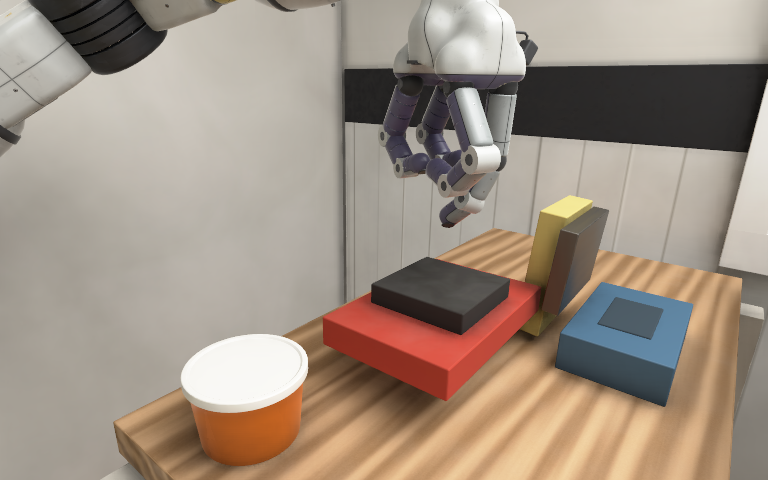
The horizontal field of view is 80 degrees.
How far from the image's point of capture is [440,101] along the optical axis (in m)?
0.580

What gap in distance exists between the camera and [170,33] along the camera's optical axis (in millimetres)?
1011

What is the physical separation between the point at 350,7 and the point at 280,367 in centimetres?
124.2

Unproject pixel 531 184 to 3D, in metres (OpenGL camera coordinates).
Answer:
(0.371, 0.140, -1.154)

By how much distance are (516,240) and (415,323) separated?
62.3cm

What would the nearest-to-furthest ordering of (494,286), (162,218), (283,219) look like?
(494,286)
(162,218)
(283,219)

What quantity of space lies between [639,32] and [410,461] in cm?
96.4

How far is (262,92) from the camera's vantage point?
1.231 meters

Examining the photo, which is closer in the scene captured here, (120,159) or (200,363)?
(200,363)

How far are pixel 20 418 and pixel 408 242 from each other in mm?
1023

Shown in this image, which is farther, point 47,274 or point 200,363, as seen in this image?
point 47,274

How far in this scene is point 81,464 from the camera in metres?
1.050

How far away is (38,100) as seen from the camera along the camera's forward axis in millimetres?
565

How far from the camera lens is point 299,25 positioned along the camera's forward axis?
1283 millimetres

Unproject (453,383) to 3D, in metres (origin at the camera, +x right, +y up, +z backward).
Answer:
(0.065, -0.134, -0.427)

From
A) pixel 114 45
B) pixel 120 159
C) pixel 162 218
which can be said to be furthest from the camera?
pixel 162 218

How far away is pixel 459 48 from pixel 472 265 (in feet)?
1.706

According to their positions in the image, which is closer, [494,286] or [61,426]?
[494,286]

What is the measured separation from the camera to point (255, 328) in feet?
4.538

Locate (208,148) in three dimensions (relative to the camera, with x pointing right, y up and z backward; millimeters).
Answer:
(-436, 227, -1140)

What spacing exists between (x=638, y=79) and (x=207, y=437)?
1.020 m

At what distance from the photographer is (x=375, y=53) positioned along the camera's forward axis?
1.354m

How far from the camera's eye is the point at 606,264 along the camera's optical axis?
2.995 feet
